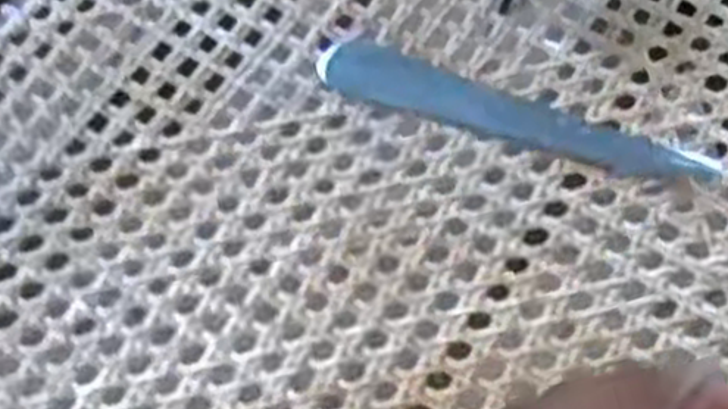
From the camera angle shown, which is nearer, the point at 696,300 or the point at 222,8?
the point at 696,300

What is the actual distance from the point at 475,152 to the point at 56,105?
19.2 centimetres

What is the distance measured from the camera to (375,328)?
1.611 ft

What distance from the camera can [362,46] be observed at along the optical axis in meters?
0.549

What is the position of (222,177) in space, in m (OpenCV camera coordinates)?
(-0.061, -0.012, 0.527)

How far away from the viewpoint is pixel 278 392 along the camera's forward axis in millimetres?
485

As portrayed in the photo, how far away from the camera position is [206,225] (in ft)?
1.703

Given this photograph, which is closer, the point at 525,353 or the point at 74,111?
the point at 525,353

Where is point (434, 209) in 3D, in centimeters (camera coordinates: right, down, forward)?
(3.1, 0.2, 51.1)

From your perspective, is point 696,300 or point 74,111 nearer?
point 696,300

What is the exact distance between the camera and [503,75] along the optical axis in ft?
1.757

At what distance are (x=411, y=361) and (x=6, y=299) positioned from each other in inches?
6.72

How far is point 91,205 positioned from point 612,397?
278 mm

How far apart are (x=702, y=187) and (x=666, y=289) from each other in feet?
0.163

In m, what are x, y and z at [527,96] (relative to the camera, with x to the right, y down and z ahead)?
(0.074, -0.049, 0.528)

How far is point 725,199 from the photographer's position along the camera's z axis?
1.625ft

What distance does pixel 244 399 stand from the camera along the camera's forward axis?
48.5 cm

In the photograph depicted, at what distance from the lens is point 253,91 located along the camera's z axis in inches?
21.44

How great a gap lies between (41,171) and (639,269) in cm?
26.4

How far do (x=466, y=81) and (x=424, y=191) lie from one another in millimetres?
59

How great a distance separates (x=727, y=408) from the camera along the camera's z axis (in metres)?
0.363
